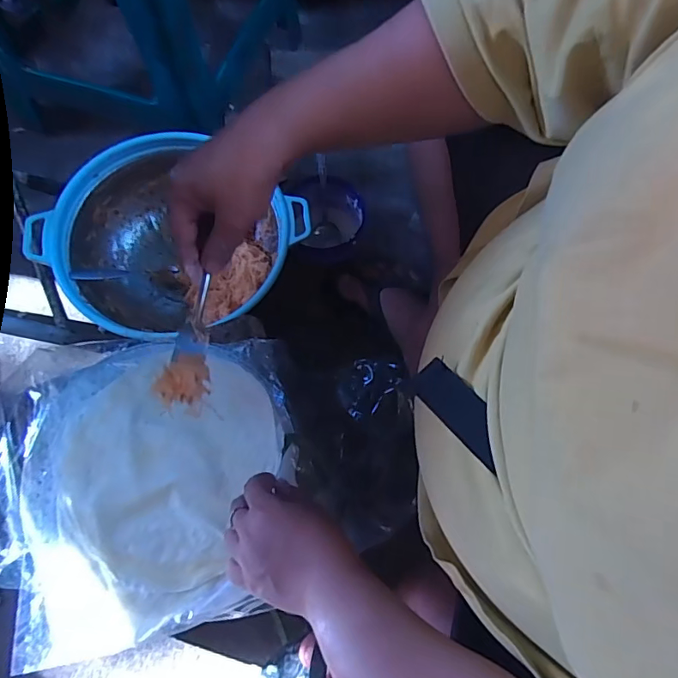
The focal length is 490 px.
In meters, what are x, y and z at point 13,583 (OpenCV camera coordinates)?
(-0.273, 0.205, 0.408)

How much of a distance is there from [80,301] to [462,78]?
44.5 cm

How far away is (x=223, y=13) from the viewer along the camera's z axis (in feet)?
2.775

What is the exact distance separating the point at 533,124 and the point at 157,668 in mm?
621

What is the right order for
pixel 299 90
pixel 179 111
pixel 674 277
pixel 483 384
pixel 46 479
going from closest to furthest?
1. pixel 674 277
2. pixel 483 384
3. pixel 299 90
4. pixel 46 479
5. pixel 179 111

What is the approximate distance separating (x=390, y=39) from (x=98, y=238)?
0.471 metres

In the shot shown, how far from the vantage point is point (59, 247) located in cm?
55.4

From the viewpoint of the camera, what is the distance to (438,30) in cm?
28.3

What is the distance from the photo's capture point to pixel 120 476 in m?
0.432

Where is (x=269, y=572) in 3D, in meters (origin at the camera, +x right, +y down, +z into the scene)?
(-0.048, 0.163, 0.339)

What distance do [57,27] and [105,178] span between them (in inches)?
16.44

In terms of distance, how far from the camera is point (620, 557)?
0.440 feet

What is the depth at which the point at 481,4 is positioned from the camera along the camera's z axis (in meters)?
0.276

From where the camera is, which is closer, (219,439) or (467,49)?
(467,49)

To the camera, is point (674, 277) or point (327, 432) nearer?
point (674, 277)

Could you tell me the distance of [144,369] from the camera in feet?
1.536

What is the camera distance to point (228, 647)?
0.526m

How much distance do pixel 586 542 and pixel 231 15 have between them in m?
0.975

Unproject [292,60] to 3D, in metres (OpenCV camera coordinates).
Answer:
(-0.077, -0.457, 0.797)

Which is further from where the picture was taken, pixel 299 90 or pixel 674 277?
pixel 299 90

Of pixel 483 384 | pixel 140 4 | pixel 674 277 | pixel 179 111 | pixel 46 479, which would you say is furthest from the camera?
pixel 179 111

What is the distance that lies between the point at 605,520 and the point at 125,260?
633mm

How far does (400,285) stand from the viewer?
608 millimetres
